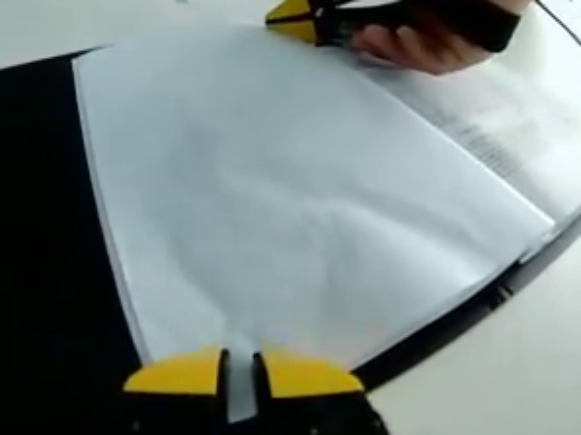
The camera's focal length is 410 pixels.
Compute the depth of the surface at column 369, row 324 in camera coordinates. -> The camera is 0.140 meters from the surface at column 369, row 324.
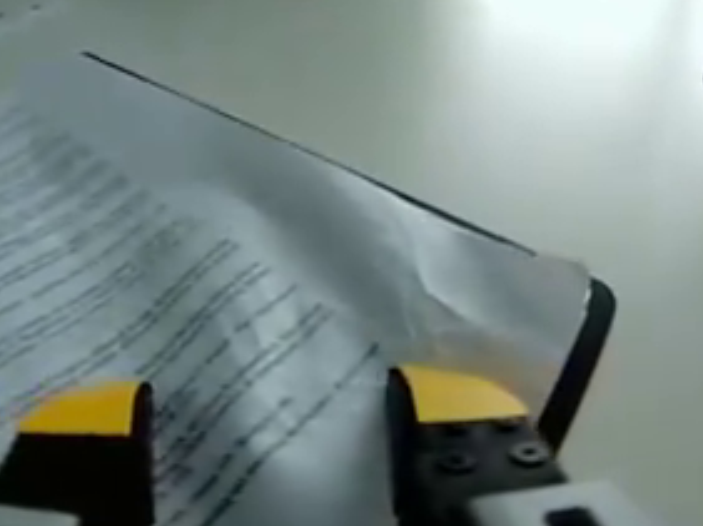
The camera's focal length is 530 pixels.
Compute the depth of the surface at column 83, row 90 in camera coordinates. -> The camera is 0.236 meters from the surface at column 83, row 90.
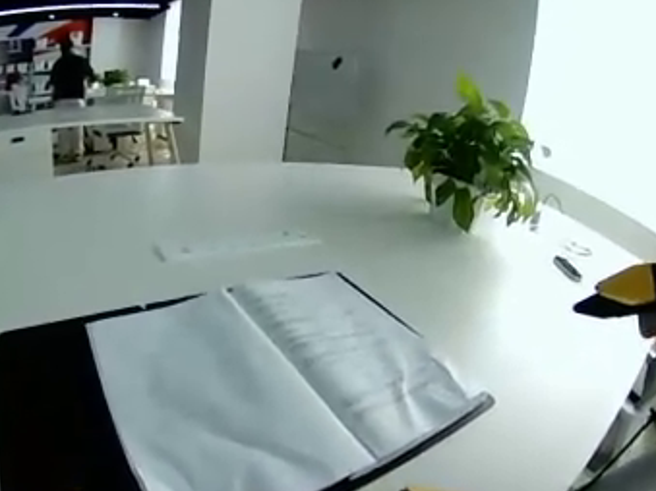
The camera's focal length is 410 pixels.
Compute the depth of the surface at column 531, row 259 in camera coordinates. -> The camera is 0.974 meters from the surface at column 531, row 259.
